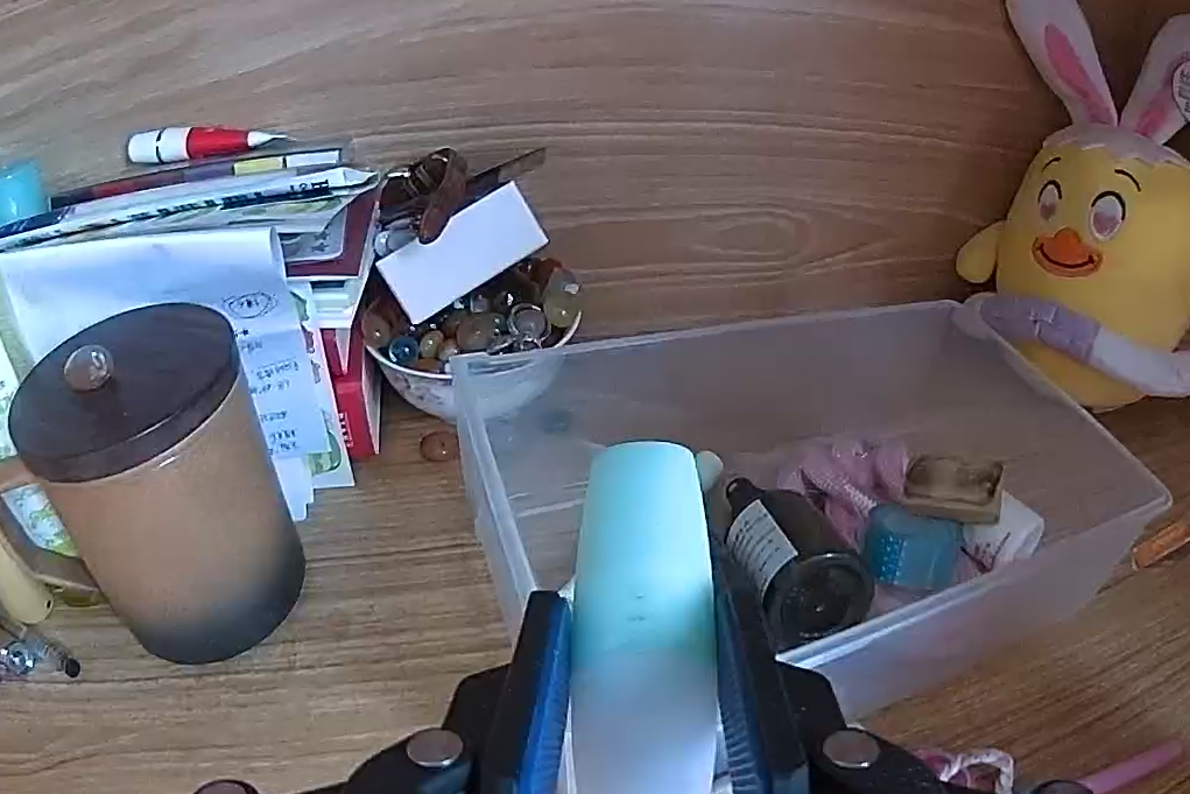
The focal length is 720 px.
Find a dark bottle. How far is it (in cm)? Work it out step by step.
Location: (810, 582)
Edge pixels: (748, 574), (836, 532)
Size in pixels = sqrt((836 - 748)**2 + (574 - 532)**2) = 98 px
True size ~ 3.4 cm
Depth = focal length * true size / size in pixels = 720 * 3.4 / 98 = 25.0 cm
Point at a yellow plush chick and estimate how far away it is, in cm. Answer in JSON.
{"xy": [1102, 255], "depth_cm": 34.2}
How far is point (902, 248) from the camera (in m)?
0.458
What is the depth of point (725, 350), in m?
0.309
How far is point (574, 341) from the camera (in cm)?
42.7
